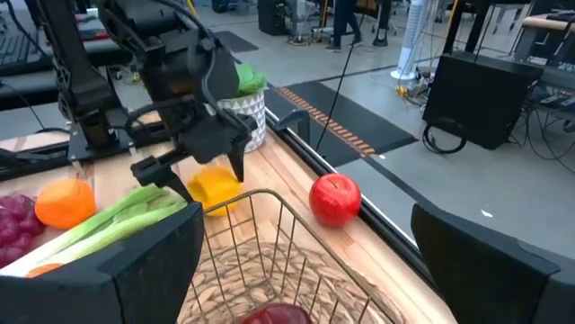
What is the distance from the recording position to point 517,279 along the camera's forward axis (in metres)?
0.07

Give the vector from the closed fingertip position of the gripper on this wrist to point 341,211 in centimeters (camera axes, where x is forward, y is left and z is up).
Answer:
(31.9, -7.4, -5.2)

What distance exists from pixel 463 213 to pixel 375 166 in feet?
1.89

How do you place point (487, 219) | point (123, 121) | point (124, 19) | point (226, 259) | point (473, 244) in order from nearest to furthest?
point (473, 244) → point (124, 19) → point (226, 259) → point (123, 121) → point (487, 219)

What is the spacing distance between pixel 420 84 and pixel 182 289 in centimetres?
337.3

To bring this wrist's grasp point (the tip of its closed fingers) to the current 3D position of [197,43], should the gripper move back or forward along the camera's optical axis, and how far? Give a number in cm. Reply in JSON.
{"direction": "forward", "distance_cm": 20.1}

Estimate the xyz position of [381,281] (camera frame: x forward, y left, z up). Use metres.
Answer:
(0.380, -0.127, -0.154)

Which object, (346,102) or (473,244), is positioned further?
(346,102)

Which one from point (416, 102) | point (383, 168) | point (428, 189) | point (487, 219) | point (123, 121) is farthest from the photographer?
point (416, 102)

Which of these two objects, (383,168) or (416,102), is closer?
(383,168)

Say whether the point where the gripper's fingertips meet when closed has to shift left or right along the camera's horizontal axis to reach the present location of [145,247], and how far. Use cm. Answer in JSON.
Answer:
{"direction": "left", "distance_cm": 4.4}

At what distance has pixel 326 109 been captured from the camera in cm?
262.1

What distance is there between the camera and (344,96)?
292.1 centimetres

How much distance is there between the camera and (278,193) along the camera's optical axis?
524 millimetres

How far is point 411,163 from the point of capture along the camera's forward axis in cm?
198.2

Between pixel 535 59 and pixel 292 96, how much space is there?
1.90m

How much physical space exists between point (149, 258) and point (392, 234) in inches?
16.15

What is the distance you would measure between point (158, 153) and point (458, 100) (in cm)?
221.2

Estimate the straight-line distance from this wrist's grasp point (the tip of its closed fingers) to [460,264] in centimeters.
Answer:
4.9

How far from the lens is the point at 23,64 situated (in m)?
0.81

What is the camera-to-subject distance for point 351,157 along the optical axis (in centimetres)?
204.0

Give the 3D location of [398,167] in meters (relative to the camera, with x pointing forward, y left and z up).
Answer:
(1.942, -0.762, -0.026)

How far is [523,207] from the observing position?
5.350ft

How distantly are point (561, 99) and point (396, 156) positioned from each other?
138.3cm

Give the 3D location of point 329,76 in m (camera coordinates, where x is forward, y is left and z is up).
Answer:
(3.332, -0.512, 1.008)

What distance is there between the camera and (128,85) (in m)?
3.15

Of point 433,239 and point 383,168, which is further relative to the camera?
point 383,168
